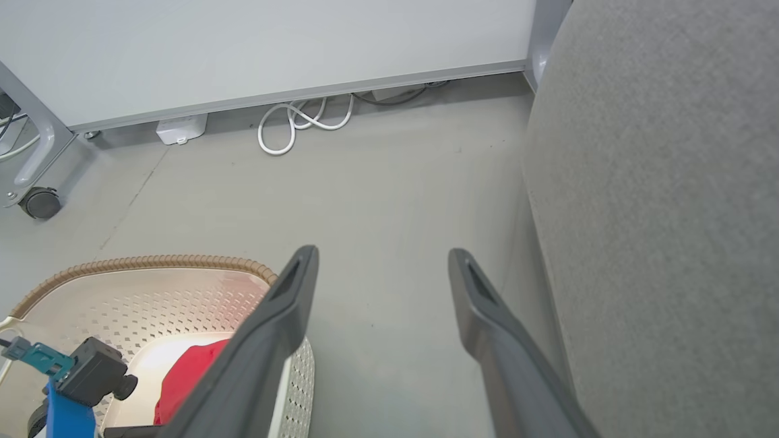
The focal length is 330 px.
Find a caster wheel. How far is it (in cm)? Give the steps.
Position in the image: (41, 202)
Opposite edges: (29, 215), (54, 189)
Size in the image = √((54 - 29)² + (215 - 189)²) = 36 px
Actual size ≈ 6.6 cm
Depth = focal length × actual size / size in the image = 330 × 6.6 / 36 = 60.5 cm
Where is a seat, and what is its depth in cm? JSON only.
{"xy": [684, 236], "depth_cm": 13.0}
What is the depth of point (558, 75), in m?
0.258
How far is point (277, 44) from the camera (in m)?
0.534
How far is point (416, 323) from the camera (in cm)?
40.5
